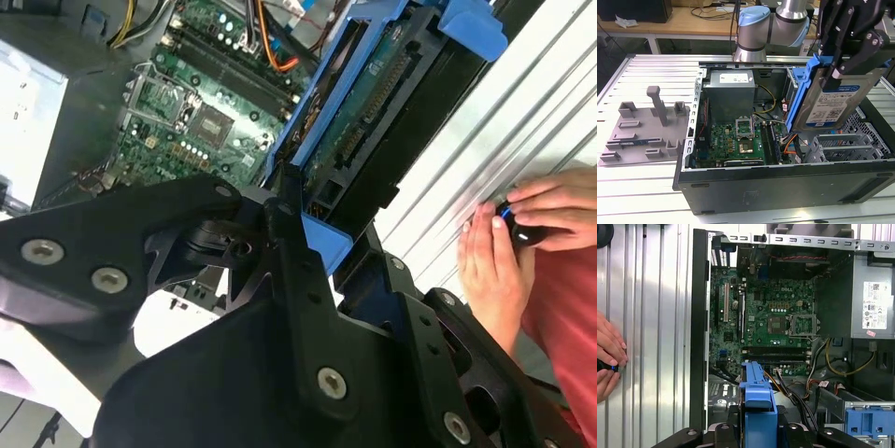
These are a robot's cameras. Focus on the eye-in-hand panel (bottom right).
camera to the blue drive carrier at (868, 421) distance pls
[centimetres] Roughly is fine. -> Estimated at 31 centimetres.
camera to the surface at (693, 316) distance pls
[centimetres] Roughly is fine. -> Estimated at 29 centimetres.
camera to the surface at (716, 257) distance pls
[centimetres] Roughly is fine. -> Estimated at 38 centimetres.
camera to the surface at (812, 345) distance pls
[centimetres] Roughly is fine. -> Estimated at 47 centimetres.
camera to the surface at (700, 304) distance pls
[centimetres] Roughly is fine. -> Estimated at 29 centimetres.
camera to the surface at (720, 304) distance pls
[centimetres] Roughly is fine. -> Estimated at 44 centimetres.
